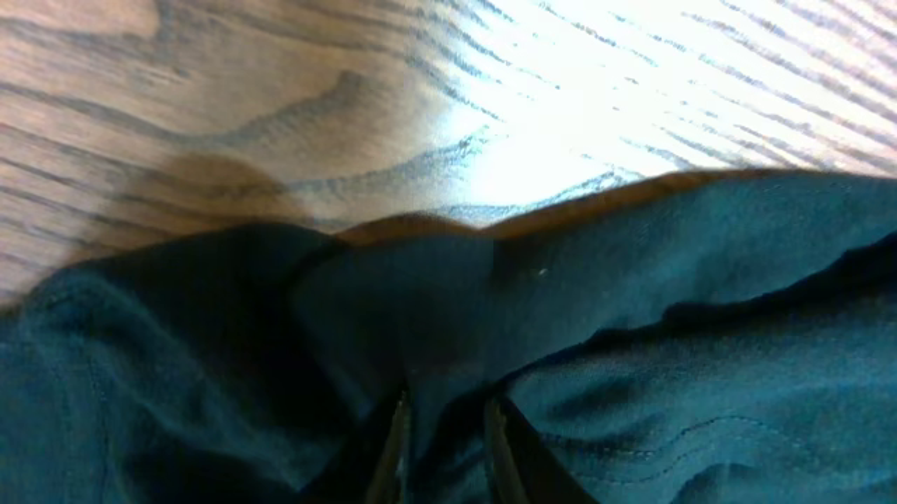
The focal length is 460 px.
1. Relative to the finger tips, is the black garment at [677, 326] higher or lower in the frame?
higher
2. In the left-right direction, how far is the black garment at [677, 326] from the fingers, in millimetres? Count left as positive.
-57
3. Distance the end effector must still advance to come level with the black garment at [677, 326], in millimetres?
21
